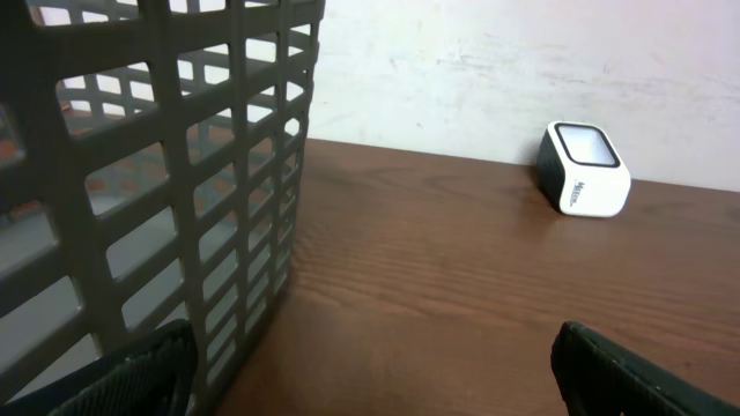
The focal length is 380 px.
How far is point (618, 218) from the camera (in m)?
0.50
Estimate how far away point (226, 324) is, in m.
0.21
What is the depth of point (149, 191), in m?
0.12
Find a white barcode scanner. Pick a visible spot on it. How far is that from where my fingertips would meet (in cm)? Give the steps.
Where the fingertips would meet: at (367, 341), depth ~ 9.5 cm
White barcode scanner: at (584, 179), depth ~ 45.4 cm
Ahead = object depth - fingertip depth = 45.4 - 9.5 = 35.9 cm
Right of the fingertips ~ 26.0 cm
Down from the fingertips ~ -6.9 cm
Straight-line distance = sqrt(ahead**2 + right**2 + down**2) = sqrt(35.9**2 + 26.0**2 + (-6.9)**2) = 44.9 cm
